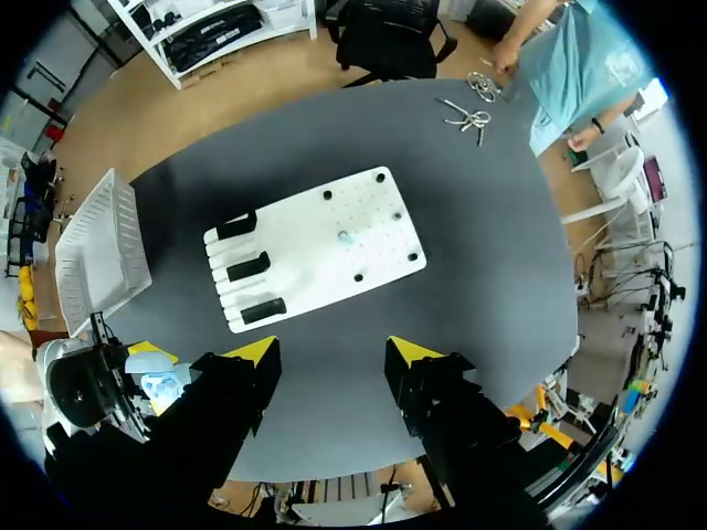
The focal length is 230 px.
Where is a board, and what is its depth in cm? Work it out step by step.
Pixel: (315, 248)
Edge pixels: (292, 195), (331, 304)
Apparent size = sqrt((331 - 292)^2 + (304 - 195)^2) = 116 px
Physical size: about 16.2 cm
Distance = focal length * physical size / apparent size = 230 * 16.2 / 116 = 32.1 cm
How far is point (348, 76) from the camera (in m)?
1.168
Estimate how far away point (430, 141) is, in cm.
34.0
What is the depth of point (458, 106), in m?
0.349
